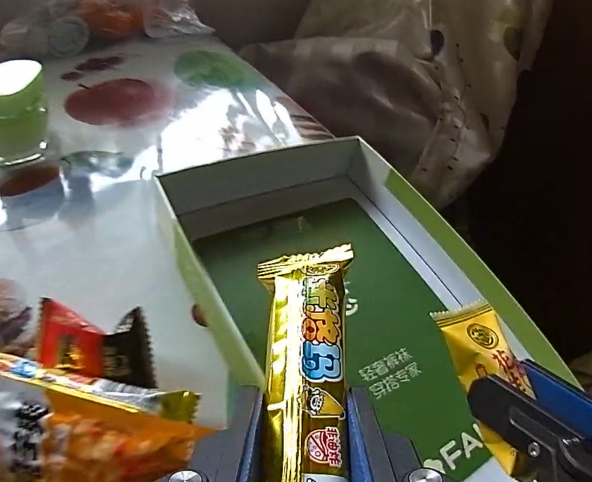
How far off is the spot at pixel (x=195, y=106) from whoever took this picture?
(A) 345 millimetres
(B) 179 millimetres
(A) 345 millimetres
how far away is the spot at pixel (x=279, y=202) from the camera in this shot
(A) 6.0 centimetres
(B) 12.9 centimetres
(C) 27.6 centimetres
(C) 27.6 centimetres
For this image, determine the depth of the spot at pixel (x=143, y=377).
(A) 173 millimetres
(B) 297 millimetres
(A) 173 millimetres
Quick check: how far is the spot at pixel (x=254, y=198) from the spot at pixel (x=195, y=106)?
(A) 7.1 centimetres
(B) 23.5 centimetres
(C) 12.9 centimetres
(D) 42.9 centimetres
(C) 12.9 centimetres
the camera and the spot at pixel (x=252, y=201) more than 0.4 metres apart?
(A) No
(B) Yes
(A) No
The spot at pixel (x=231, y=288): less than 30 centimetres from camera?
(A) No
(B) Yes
(B) Yes
